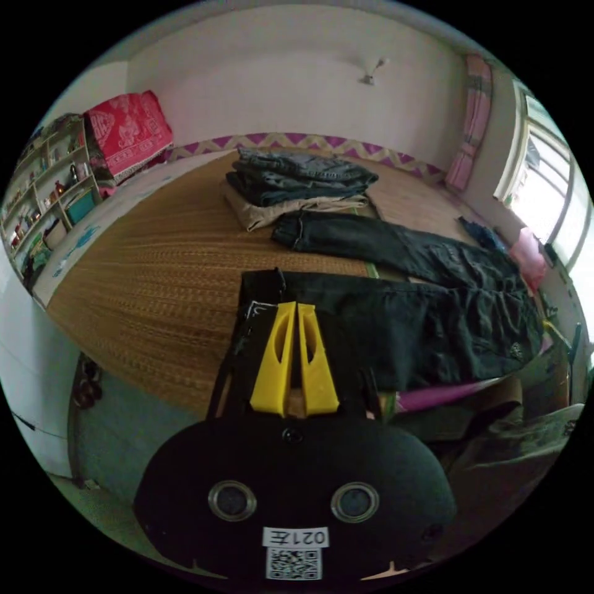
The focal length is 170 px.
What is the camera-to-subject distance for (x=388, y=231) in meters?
0.45

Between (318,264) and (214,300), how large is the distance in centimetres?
20.9

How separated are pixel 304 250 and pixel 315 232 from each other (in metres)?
0.06

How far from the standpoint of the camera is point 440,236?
0.52 m

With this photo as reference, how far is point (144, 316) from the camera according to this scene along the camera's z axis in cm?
24.3

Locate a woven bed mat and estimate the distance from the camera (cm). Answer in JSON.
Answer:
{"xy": [154, 271], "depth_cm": 31.2}

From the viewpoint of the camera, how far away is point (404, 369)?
0.760ft

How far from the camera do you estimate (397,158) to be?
1437 millimetres

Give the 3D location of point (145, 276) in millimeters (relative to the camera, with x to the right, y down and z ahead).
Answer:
(-352, -57, 300)

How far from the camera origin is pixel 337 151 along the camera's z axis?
148.2 centimetres

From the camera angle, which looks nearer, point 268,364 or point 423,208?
point 268,364

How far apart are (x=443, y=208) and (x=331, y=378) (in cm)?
139.0

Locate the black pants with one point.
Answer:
[403,328]

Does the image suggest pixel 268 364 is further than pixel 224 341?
No

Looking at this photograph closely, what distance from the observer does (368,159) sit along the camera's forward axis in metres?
1.49

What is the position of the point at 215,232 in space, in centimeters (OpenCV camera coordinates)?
(-21.7, -17.8, 39.7)

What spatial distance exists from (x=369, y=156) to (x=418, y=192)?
3.331 ft

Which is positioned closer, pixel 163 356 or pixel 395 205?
pixel 163 356

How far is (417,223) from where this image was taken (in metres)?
0.57
